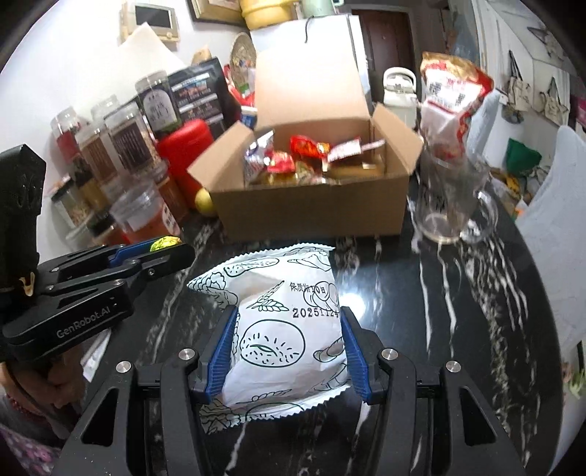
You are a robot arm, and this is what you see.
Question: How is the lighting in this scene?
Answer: Bright, with reflections on the countertop

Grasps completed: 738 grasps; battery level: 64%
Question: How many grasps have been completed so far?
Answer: So far, 738 grasps have been completed.

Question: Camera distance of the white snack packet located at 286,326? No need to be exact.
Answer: The depth at the white snack packet located at 286,326 is 4 in.

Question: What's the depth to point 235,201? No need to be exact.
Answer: Point 235,201 lies at roughly 10 in from the camera.

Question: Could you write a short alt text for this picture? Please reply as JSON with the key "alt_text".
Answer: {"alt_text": "A black robotic gripper around a white illustrated packet on a dark marbled counter, with an open cardboard box and jars behind it."}

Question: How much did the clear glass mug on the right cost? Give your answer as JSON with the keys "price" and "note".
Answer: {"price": null, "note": "The photo doesn't show what the mug cost, so I can't tell."}

